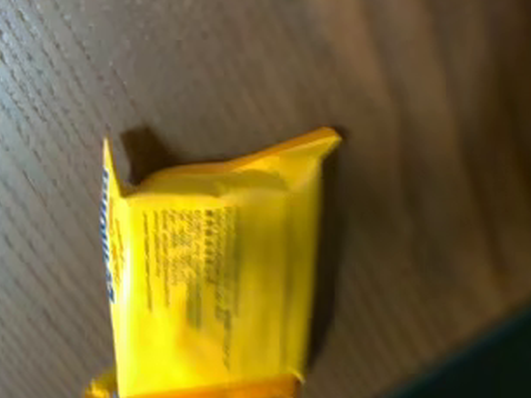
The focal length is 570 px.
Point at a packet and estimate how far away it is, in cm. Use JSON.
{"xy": [209, 278], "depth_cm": 13.4}
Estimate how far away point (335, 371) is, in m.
0.18
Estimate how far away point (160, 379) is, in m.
0.14
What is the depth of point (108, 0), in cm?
13.4
